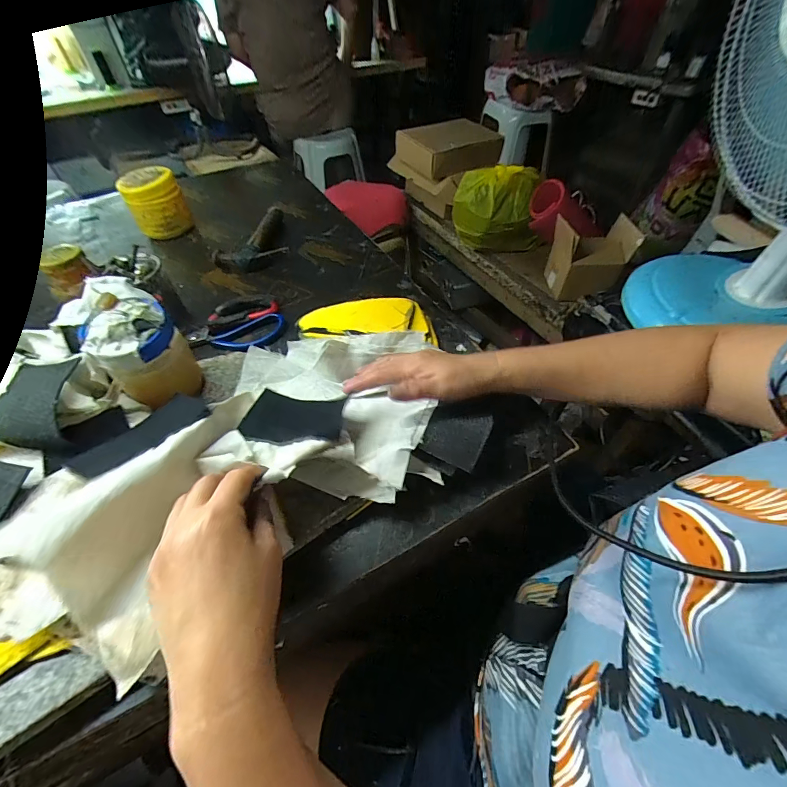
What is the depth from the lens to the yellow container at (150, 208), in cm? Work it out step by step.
Edges: (138, 168), (174, 239)
Actual span parallel to the image plane ≈ 15.0 cm
Span in pixels = √((174 - 138)² + (239 - 168)²) = 80 px
Focal length ≈ 370 px
Depth = focal length × actual span / span in pixels = 370 × 15.0 / 80 = 69.4 cm
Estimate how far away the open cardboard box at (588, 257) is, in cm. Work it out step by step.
Edges: (552, 241), (643, 241)
Actual span parallel to the image plane ≈ 22.7 cm
Span in pixels = 643 - 552 = 91 px
Depth = focal length × actual span / span in pixels = 370 × 22.7 / 91 = 92.3 cm
